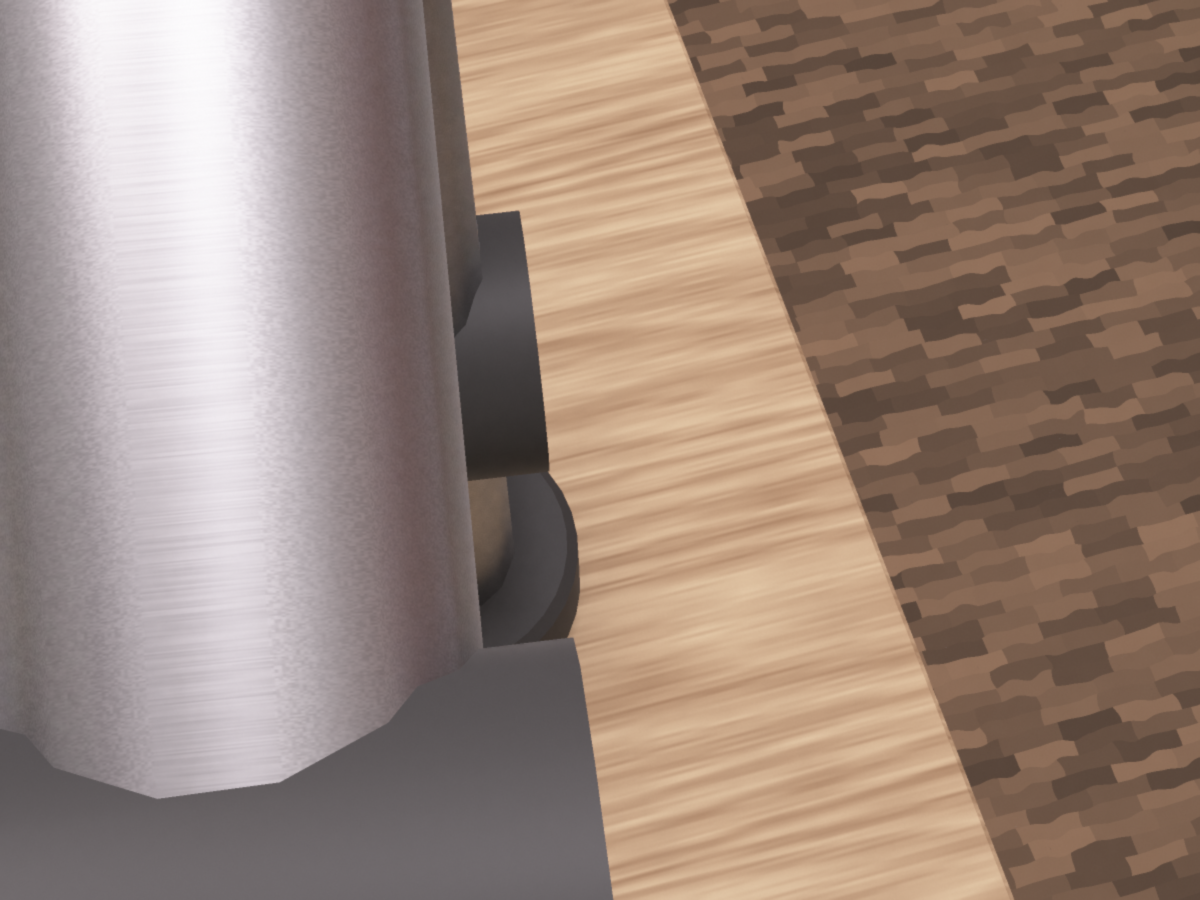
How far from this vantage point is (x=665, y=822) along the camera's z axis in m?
0.861

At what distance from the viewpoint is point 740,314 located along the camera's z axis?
0.978m

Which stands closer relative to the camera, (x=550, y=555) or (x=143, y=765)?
(x=143, y=765)

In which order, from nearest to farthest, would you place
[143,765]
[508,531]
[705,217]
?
[143,765] < [508,531] < [705,217]

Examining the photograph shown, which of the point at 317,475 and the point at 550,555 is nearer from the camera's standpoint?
the point at 317,475

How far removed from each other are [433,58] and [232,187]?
0.348 meters

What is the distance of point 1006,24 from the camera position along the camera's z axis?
7.024ft

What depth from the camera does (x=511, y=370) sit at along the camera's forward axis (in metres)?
0.730

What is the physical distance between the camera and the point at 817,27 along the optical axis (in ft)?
7.036

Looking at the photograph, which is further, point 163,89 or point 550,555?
point 550,555

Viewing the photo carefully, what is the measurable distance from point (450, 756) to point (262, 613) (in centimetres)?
3.0

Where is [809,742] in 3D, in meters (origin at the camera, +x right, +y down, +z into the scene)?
(0.079, 0.110, 0.876)

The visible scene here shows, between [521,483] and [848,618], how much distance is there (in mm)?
138

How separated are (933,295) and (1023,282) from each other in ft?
0.259

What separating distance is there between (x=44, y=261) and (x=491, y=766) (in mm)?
88

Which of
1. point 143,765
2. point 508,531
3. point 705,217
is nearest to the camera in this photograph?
point 143,765

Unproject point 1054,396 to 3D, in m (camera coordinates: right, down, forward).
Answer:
(0.378, -0.044, 1.931)

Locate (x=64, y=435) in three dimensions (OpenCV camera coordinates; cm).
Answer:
(-6.9, -0.2, 29.8)

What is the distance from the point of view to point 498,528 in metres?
0.841

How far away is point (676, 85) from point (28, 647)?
0.775m

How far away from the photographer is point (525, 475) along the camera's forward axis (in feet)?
2.945

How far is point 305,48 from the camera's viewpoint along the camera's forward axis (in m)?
0.308

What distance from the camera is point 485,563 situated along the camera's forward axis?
847 millimetres
